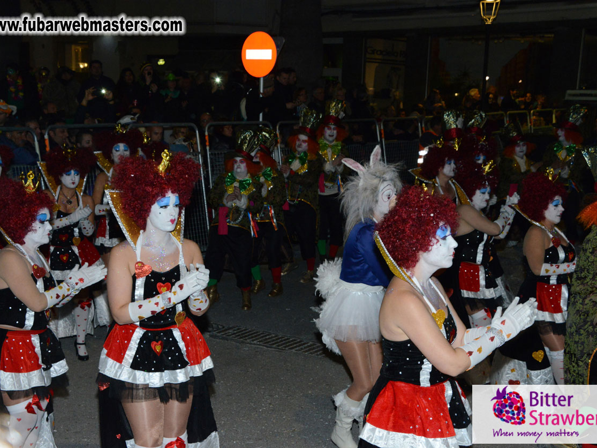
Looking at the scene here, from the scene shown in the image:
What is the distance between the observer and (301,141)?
349 inches

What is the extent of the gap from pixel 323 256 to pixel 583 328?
551 centimetres

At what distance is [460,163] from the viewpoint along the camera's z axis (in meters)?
6.27

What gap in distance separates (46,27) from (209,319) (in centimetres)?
1613

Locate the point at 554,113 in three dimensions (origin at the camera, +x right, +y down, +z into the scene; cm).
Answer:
(604, -261, 1533)

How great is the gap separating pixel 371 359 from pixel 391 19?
18820 millimetres

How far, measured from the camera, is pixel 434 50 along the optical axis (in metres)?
21.5

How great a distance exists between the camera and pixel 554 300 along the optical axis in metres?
5.02

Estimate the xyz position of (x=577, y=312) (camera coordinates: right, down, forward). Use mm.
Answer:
(1797, 566, 4179)

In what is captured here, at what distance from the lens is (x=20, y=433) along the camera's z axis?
158 inches

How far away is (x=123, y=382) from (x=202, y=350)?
0.49 m

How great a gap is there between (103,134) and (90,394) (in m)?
3.09

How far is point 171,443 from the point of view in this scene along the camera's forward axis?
3746mm

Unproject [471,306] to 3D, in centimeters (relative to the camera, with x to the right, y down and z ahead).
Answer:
(153, 73, 573)

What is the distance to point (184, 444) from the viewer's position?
3809 millimetres

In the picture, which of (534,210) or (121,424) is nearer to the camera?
(121,424)

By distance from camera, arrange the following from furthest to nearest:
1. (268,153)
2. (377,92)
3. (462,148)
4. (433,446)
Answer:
(377,92) → (268,153) → (462,148) → (433,446)

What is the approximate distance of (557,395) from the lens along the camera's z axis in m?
4.83

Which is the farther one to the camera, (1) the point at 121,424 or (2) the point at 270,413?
(2) the point at 270,413

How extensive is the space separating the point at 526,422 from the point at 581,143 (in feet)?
22.3

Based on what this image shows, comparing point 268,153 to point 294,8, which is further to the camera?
point 294,8

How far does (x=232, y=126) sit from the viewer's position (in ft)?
33.2

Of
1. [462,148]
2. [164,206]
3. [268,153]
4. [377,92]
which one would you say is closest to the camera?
[164,206]
